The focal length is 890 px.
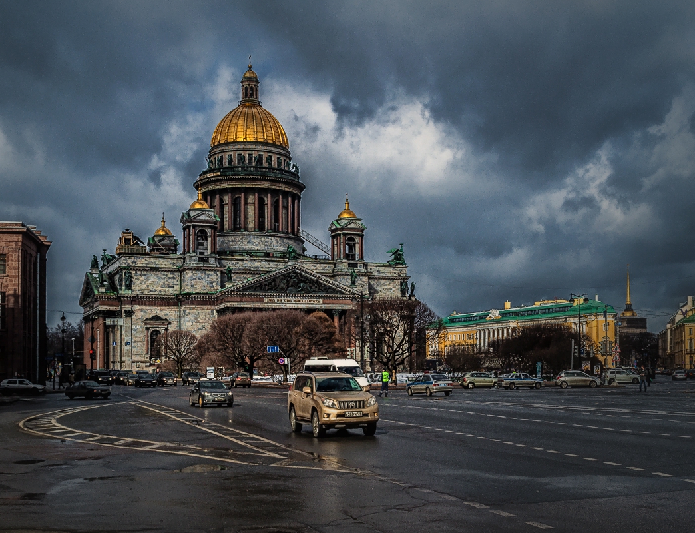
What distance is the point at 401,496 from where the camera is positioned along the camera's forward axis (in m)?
13.7

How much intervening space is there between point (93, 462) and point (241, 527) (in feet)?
27.8

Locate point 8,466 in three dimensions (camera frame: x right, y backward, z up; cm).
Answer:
(-700, -1831, -412)

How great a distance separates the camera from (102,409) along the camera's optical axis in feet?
138

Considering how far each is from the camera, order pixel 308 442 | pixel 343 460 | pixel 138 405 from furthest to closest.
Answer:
pixel 138 405, pixel 308 442, pixel 343 460

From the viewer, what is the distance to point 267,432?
26.7 metres

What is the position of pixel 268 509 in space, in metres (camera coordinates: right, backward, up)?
(-1.12, -12.59, -3.45)

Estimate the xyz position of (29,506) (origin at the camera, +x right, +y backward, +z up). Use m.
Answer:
(-4.63, -12.89, -3.49)

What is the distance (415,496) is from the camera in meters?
13.7

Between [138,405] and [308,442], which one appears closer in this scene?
[308,442]

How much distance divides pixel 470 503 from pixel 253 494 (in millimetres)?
3397

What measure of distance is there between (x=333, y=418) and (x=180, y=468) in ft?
22.9

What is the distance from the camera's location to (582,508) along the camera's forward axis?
1252cm

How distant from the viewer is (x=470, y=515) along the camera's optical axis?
12086mm

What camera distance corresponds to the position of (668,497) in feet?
44.2

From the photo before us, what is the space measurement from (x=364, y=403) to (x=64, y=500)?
38.8 ft

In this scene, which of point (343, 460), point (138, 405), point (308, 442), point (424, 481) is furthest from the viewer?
point (138, 405)

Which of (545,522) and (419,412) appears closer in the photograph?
(545,522)

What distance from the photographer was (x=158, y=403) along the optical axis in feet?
156

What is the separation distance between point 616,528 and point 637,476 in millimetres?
4967

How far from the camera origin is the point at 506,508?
41.2 feet

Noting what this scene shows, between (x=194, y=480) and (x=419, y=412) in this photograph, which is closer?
(x=194, y=480)

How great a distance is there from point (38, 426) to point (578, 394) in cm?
3688
